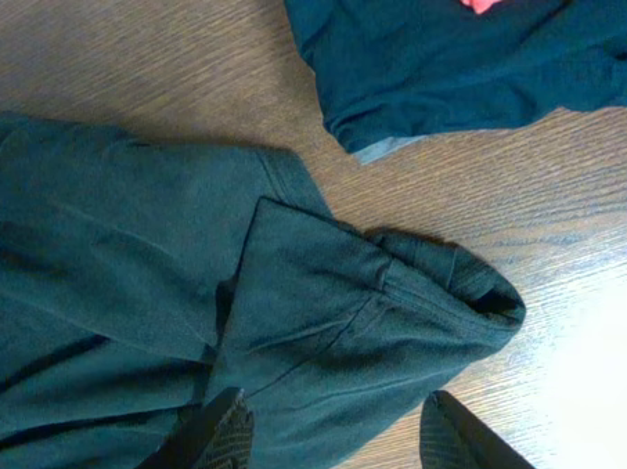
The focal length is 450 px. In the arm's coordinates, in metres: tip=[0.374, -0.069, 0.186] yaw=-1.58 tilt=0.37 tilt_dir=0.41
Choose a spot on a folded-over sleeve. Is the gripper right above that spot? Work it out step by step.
Folded-over sleeve: at (366, 318)
Spot straight below the gripper: (381, 279)
Offset right in the picture: about -0.009 m
Offset up in the picture: about -0.025 m
Picture right, in the arm's axes = (cos(yaw), sin(yaw)) = (cos(-1.58), sin(-1.58)) = (-0.009, -1.000)
Picture up, in the arm's axes = (-sin(yaw), cos(yaw)) = (1.000, -0.009)
Move = offset right * picture right + offset up * picture up = -0.009 * (-0.009, -1.000) + (-0.025) * (1.000, -0.009) = (-0.025, 0.009) m
New position = tip + move = (0.374, -0.069) + (-0.025, 0.009) = (0.349, -0.060) m
Length of the move = sqrt((-0.025)^2 + 0.009^2) = 0.027 m
Lined up (within 0.02 m)? 0.027 >= 0.02, so no
